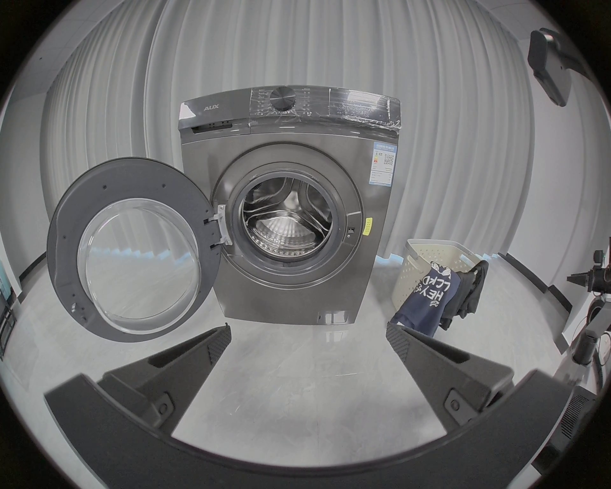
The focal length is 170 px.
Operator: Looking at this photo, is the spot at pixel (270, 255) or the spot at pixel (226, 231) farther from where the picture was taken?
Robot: the spot at pixel (270, 255)
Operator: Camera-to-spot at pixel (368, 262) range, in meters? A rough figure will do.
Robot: 0.53 metres
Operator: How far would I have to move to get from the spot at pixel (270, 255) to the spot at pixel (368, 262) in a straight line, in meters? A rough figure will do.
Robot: 0.34 metres
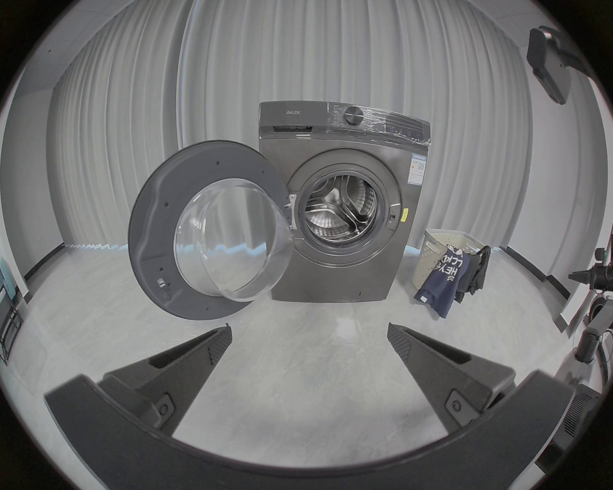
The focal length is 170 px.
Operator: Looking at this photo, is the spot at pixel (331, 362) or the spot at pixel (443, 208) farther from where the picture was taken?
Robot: the spot at pixel (443, 208)
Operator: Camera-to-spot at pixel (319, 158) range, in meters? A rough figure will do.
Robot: 0.50 metres
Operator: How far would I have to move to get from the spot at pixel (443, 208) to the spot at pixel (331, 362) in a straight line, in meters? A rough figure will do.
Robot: 1.44 metres
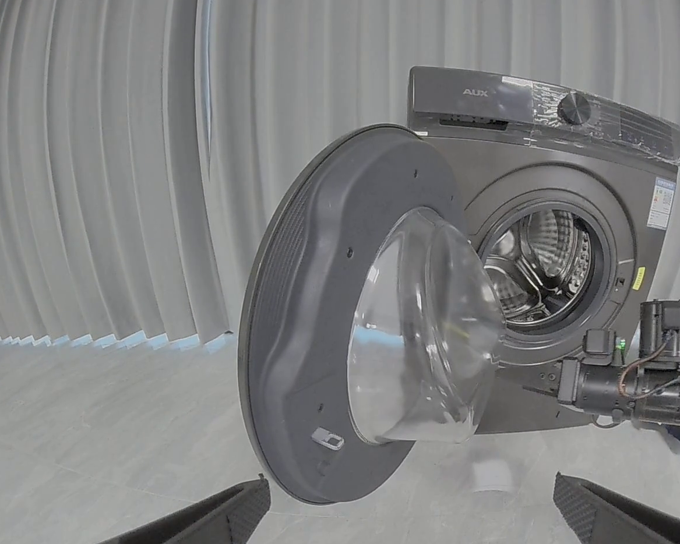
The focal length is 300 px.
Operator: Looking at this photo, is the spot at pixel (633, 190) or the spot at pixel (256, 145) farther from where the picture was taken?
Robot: the spot at pixel (256, 145)
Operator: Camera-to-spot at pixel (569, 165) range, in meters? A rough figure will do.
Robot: 0.46 metres
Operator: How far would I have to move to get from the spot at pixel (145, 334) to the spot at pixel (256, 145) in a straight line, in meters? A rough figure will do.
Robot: 1.00 metres
